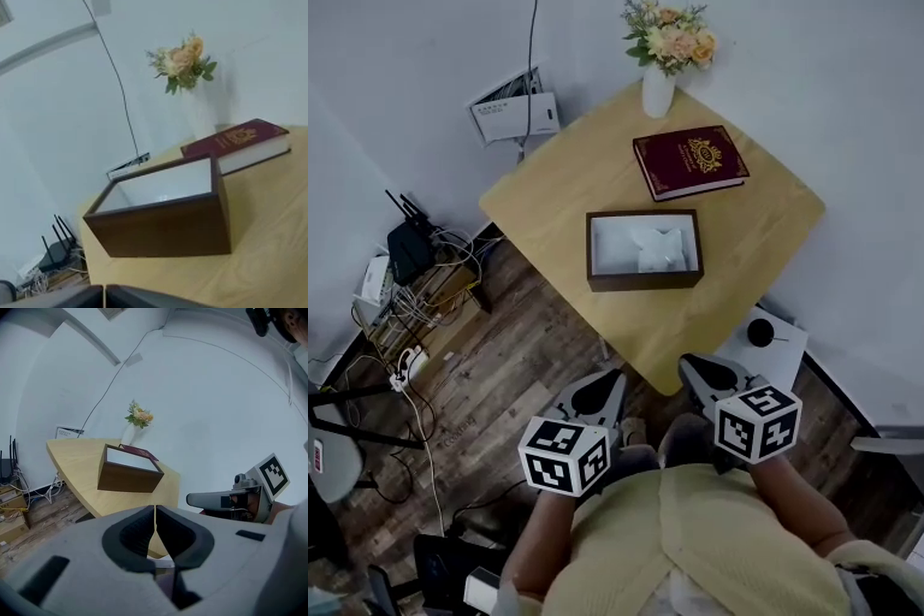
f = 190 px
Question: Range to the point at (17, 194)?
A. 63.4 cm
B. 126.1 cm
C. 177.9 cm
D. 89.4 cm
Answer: D

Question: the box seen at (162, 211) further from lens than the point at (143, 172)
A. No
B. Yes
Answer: A

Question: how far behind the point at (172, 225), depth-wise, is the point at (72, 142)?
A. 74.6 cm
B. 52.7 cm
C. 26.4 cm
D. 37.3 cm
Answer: A

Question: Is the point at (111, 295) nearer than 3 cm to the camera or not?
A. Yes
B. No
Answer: B

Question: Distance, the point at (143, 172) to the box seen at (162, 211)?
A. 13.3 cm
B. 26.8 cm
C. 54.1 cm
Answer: A

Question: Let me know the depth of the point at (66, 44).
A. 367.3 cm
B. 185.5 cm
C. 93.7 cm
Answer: C

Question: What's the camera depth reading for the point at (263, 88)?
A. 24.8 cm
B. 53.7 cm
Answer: B

